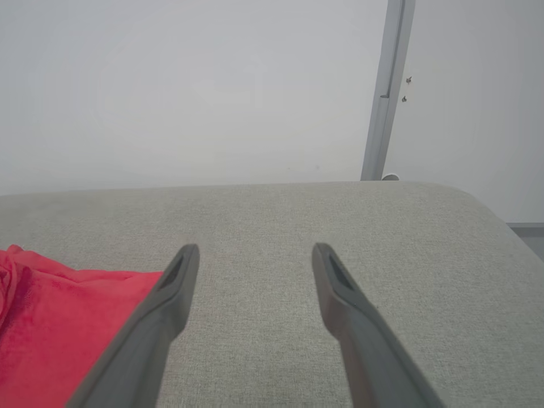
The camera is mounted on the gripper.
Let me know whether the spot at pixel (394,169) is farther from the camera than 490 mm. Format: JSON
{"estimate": true}
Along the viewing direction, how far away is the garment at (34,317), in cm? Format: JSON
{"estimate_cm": 22}
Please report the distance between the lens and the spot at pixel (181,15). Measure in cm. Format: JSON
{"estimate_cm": 51}
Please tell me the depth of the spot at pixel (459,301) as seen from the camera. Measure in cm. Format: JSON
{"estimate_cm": 29}
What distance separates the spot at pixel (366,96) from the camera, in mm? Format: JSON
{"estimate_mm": 609}
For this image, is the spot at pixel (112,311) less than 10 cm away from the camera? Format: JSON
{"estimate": false}
